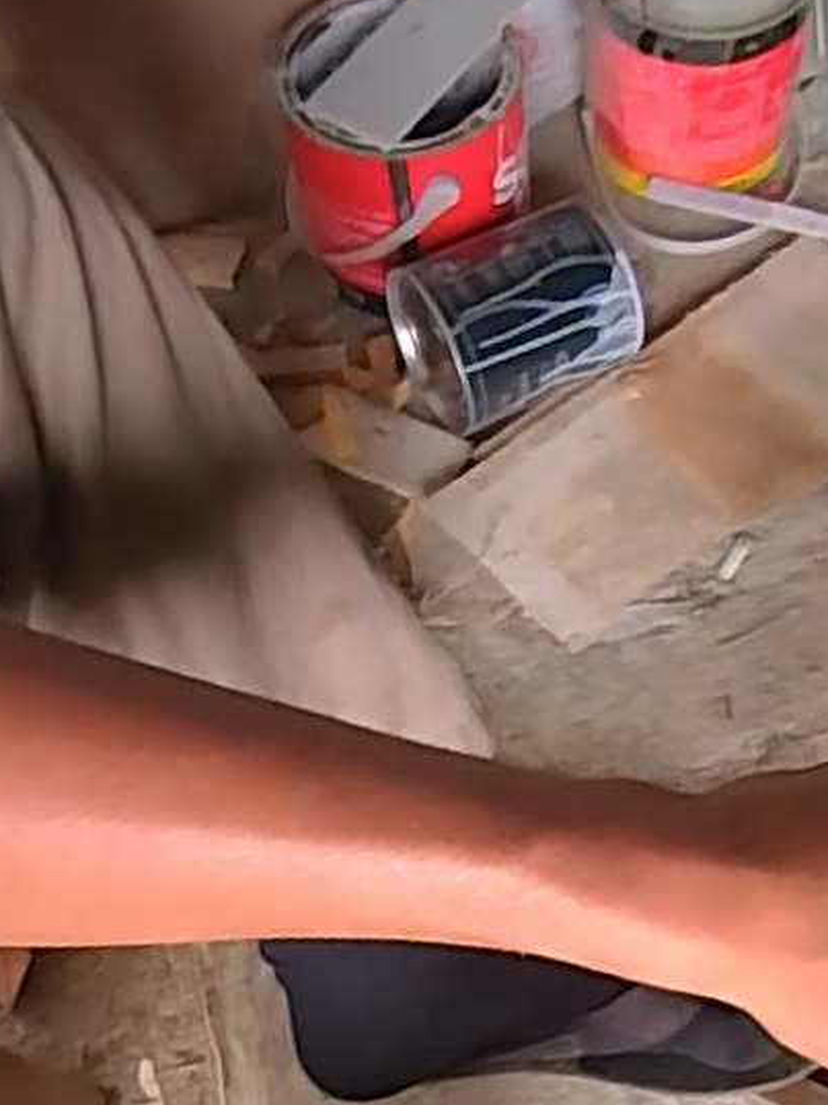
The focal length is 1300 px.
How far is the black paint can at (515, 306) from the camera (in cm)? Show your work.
Edge pixels: (402, 373), (635, 275)
Physical size ~ 15.8 cm
Apparent size = sqrt((635 - 402)**2 + (373 - 275)**2) = 253 px
Distance = focal length * physical size / apparent size = 1300 * 15.8 / 253 = 81.2 cm
